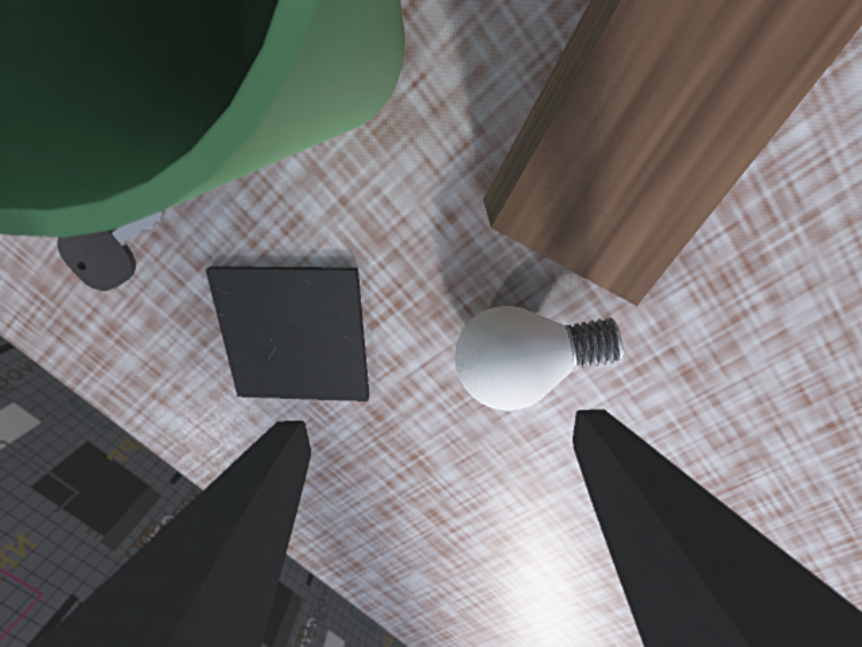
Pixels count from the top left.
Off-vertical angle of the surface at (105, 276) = 90 deg
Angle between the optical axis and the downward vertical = 25 deg
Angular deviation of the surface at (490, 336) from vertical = 34 deg
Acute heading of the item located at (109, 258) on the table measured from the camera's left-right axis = 29 deg
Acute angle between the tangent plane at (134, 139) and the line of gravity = 6 deg
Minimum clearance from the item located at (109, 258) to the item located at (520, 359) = 12 centimeters
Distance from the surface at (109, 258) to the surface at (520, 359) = 17 centimeters
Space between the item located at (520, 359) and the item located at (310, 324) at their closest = 4 centimeters
